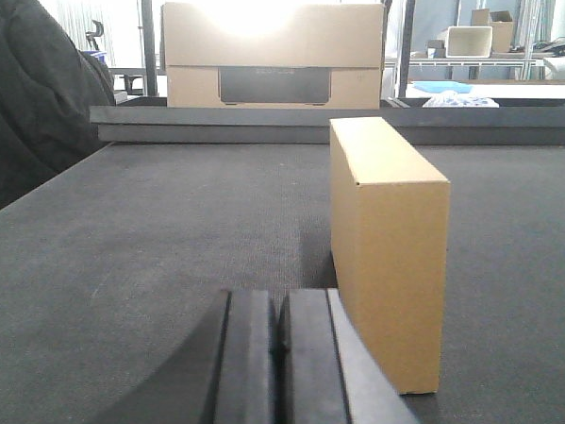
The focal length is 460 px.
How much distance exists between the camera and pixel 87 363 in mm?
346

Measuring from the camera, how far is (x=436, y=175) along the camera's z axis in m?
0.276

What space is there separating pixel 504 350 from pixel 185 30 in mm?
837

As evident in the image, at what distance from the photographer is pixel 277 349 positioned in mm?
91

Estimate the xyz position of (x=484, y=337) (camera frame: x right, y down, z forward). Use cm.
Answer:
(16.0, 9.9, 38.4)

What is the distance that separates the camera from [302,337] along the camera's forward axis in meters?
0.093

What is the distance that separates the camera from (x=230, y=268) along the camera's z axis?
483 mm

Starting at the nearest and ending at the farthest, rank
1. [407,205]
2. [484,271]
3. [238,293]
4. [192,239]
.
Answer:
[238,293]
[407,205]
[484,271]
[192,239]

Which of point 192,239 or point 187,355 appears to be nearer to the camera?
point 187,355

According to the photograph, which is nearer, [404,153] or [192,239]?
[404,153]

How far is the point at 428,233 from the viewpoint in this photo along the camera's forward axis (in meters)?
0.279

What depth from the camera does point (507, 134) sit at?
3.310 feet

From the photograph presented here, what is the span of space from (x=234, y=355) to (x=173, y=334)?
310 mm

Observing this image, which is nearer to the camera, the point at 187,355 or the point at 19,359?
the point at 187,355

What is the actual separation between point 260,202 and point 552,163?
0.571 metres

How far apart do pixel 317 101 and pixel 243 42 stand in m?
0.200

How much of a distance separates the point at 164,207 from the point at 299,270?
25.9 centimetres

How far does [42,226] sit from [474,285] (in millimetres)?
505

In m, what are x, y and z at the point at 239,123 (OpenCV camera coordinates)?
(-0.093, -0.191, 0.995)

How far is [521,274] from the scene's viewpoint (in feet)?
1.584

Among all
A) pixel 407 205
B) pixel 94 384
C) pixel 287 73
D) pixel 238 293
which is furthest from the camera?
pixel 287 73

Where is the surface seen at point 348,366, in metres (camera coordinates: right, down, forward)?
(0.012, 0.028, 0.086)

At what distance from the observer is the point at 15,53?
3.453 ft
